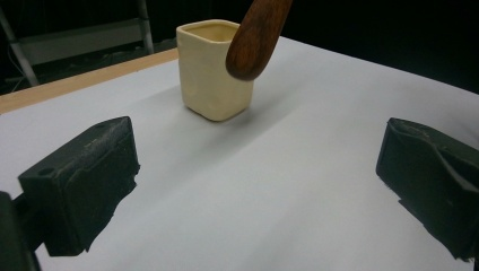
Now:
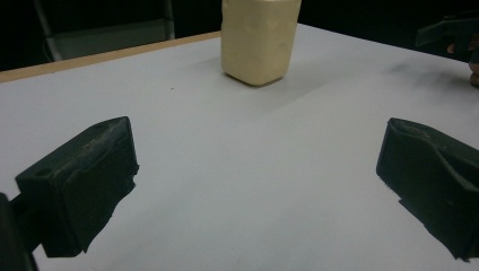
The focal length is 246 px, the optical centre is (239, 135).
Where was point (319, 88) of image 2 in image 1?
[283, 119]
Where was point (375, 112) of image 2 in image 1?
[337, 147]
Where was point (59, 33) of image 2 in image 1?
[25, 37]
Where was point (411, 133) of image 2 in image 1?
on the gripper
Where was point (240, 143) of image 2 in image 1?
[194, 200]
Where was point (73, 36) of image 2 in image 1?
[42, 40]
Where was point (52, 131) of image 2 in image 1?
out of view
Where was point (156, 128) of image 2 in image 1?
hidden
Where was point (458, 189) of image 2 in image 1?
on the gripper
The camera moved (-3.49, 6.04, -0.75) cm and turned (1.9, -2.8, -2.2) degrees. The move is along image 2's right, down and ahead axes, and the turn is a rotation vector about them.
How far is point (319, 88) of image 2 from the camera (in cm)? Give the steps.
In image 1: (283, 119)
Lens distortion: small
With the camera's turn undone = (283, 119) rotated by (-1.9, 2.8, 2.2) degrees = (296, 129)
Disparity in y = 129 - 88 = 41 px
Pixels from centre = 129 - 135 = -6 px
Depth = (focal length * move down - pixels from centre * move ahead) / disparity = (246 * 6.04 - (-6) * (-0.75)) / 41 = (1485.84 - 4.5) / 41 = 1481.34 / 41 = 36.1 cm
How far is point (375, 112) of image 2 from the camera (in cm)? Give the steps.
In image 1: (337, 147)
Lens distortion: small
With the camera's turn undone = (337, 147) rotated by (-1.9, 2.8, 2.2) degrees = (351, 160)
Disparity in y = 160 - 112 = 48 px
Pixels from centre = 160 - 135 = 25 px
Depth = (focal length * move down - pixels from centre * move ahead) / disparity = (246 * 6.04 - 25 * (-0.75)) / 48 = (1485.84 - (-18.75)) / 48 = 1504.59 / 48 = 31.3 cm
